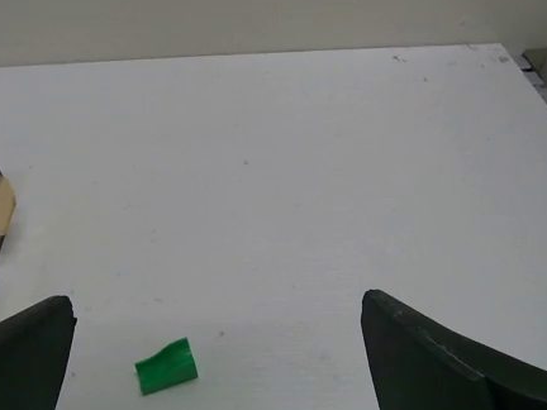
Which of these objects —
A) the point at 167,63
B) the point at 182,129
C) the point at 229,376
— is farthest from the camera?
the point at 167,63

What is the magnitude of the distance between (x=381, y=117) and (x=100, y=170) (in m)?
0.240

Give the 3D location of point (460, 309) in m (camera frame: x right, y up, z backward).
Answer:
(0.111, -0.063, -0.304)

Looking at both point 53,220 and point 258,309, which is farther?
point 53,220

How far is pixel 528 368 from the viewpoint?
0.089 m

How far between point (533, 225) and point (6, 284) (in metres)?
0.356

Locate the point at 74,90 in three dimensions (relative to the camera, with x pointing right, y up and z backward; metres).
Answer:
(-0.191, 0.110, -0.472)

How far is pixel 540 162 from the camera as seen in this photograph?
402mm

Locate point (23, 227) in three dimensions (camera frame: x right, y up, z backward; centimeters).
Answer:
(-18.1, -1.6, -34.7)

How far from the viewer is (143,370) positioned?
0.878 feet

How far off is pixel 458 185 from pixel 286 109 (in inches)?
6.26

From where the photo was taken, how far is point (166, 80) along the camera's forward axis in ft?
1.590

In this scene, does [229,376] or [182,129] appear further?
[182,129]

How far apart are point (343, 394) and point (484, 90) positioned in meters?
0.329

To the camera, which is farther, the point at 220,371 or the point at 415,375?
the point at 220,371

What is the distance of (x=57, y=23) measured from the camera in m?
0.481

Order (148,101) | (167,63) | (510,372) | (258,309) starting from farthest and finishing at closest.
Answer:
(167,63), (148,101), (258,309), (510,372)

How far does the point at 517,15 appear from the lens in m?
0.519

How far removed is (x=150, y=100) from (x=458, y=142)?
10.63 inches

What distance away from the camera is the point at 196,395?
0.261 m

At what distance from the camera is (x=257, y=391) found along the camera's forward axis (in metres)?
0.263

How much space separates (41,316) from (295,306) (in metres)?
0.200

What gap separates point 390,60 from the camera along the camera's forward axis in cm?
51.0
